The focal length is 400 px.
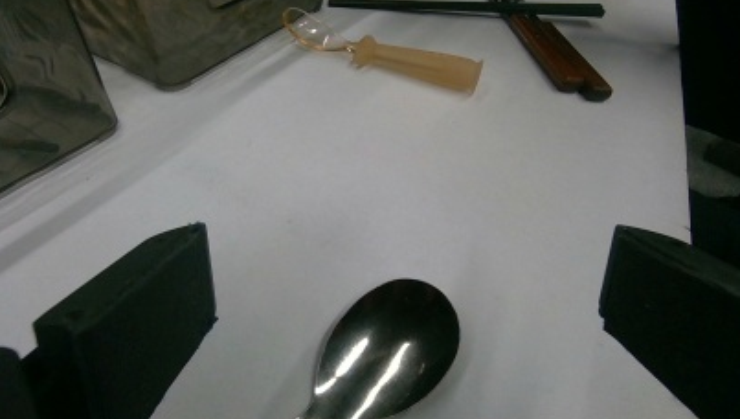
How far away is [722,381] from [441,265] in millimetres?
108

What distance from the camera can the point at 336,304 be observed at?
0.485 feet

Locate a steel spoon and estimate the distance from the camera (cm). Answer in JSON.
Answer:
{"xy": [386, 351], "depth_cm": 12.8}

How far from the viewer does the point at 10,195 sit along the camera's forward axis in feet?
0.52

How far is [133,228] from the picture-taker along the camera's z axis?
0.16 meters

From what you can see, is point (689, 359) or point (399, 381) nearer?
point (689, 359)

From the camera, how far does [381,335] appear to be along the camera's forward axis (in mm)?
131

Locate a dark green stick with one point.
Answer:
(469,8)

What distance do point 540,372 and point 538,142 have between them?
0.14m

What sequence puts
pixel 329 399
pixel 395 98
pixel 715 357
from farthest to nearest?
pixel 395 98
pixel 329 399
pixel 715 357

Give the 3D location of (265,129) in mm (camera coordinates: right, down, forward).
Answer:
(-54, -41, 205)

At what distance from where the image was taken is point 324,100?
22.8 cm

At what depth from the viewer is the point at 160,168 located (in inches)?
7.05

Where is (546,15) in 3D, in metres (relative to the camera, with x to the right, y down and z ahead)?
(0.154, -0.169, 0.346)

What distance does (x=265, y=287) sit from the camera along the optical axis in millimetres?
148

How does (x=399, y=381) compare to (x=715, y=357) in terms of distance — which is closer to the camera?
(x=715, y=357)

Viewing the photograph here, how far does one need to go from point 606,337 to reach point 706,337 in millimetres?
104

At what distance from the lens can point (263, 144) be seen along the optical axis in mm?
198

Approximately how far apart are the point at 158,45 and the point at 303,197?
0.350ft
